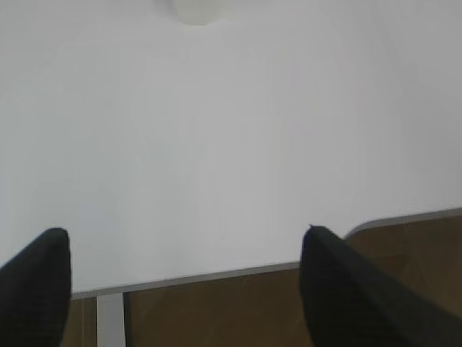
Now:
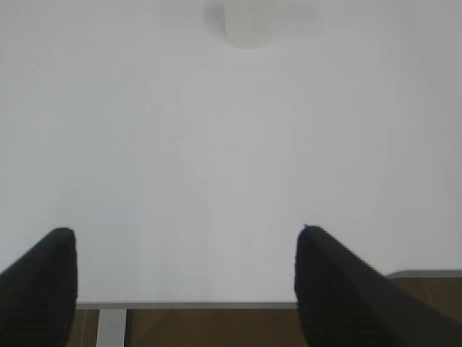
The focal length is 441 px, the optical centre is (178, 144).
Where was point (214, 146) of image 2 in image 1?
[176, 126]
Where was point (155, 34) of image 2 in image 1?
[105, 22]
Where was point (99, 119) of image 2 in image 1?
[59, 114]
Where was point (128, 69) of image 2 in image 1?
[81, 61]
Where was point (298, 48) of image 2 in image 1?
[248, 18]
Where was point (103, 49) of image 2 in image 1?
[54, 44]
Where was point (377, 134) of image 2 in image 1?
[332, 92]
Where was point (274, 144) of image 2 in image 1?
[234, 115]
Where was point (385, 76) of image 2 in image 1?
[334, 34]
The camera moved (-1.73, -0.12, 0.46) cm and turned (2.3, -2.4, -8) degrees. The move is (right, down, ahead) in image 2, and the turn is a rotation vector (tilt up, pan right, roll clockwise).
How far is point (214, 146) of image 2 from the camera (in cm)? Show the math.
Match in image 1: (176, 126)
Lens distortion: small
Corrected for the turn = (176, 126) rotated by (-2.3, 2.4, 8) degrees = (196, 145)
Shift in x = 196 − 214 = -18 px
Pixels from centre = 196 − 178 = 18 px
Depth = (focal length × move right − pixels from centre × move ahead) ÷ shift = (441 × (-1.73) − 18 × 0.46) ÷ (-18) = (-762.93 − 8.28) ÷ (-18) = -771.21 ÷ (-18) = 42.8 cm
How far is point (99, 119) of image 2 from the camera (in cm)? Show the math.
Match in image 1: (59, 114)
Lens distortion: small
Corrected for the turn = (59, 114) rotated by (-2.3, 2.4, 8) degrees = (83, 117)
Shift in x = 83 − 99 = -16 px
Pixels from centre = 83 − 178 = -95 px
Depth = (focal length × move right − pixels from centre × move ahead) ÷ shift = (441 × (-1.73) − (-95) × 0.46) ÷ (-16) = (-762.93 − (-43.7)) ÷ (-16) = -719.23 ÷ (-16) = 45.0 cm
